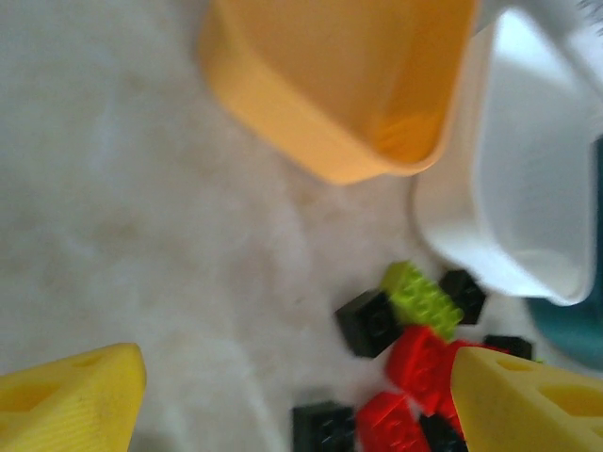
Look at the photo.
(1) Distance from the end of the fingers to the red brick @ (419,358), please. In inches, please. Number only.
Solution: 7.0
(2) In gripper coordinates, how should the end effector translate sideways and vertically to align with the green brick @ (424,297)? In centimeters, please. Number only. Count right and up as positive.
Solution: 8.8, -8.4
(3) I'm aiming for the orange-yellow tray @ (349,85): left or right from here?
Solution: right
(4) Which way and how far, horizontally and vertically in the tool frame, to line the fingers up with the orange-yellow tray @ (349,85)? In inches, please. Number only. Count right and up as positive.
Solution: 1.5, 1.8
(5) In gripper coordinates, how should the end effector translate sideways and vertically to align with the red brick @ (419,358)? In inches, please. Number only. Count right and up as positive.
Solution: 3.2, -4.4
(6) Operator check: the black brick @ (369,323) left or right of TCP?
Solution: right
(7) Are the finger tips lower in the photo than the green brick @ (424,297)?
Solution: yes
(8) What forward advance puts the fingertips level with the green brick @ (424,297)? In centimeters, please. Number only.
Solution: 14.3
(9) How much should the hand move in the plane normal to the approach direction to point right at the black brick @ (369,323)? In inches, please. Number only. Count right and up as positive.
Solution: 1.7, -3.1
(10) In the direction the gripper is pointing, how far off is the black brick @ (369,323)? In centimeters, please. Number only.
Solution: 10.9
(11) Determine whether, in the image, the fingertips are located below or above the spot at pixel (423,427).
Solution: above
